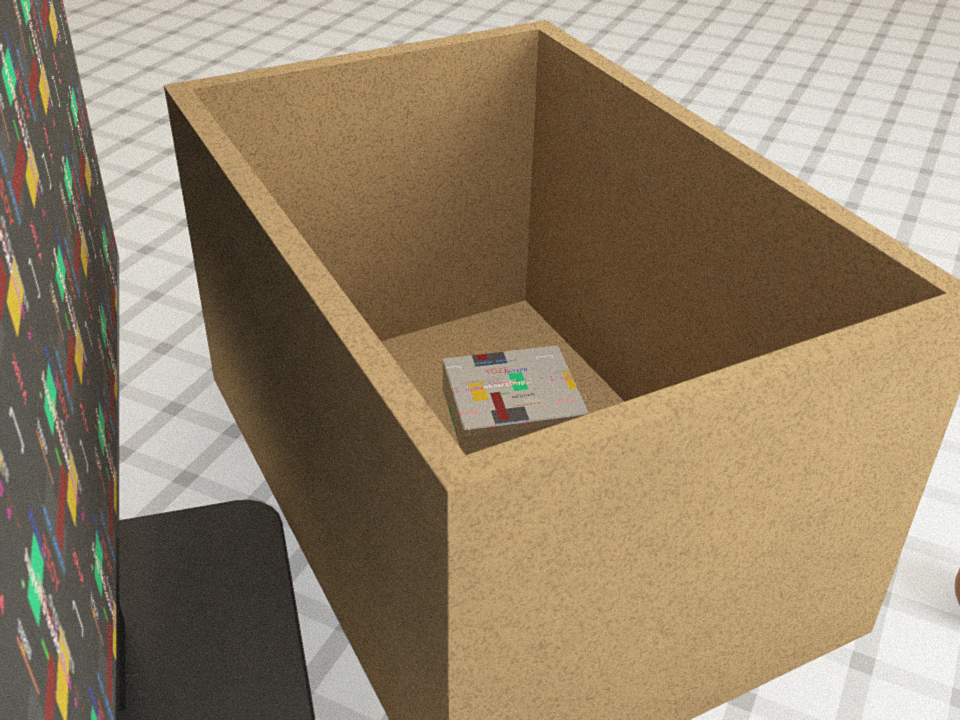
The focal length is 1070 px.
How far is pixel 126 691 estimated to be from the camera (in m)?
0.539

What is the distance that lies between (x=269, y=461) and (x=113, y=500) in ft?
0.439

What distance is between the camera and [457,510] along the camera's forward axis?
366 mm

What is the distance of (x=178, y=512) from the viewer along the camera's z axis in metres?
0.639

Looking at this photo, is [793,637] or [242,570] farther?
[242,570]

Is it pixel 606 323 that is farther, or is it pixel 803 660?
pixel 606 323

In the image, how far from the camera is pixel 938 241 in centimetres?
92.8

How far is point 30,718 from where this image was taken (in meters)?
0.295

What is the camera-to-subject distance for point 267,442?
63.5 cm

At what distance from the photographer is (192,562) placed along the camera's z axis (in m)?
0.608

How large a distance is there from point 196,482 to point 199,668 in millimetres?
152

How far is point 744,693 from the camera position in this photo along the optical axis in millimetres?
555

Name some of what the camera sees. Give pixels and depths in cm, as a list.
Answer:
- box (508,395): 70.0 cm

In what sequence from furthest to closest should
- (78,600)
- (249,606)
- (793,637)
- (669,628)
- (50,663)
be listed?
(249,606) > (793,637) > (669,628) > (78,600) > (50,663)

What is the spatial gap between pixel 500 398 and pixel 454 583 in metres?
0.316

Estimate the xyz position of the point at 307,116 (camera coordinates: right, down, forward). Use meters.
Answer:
(-0.108, -0.152, 0.665)

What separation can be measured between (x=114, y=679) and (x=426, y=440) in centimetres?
18.3

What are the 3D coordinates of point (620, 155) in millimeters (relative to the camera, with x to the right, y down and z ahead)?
(87, -127, 661)
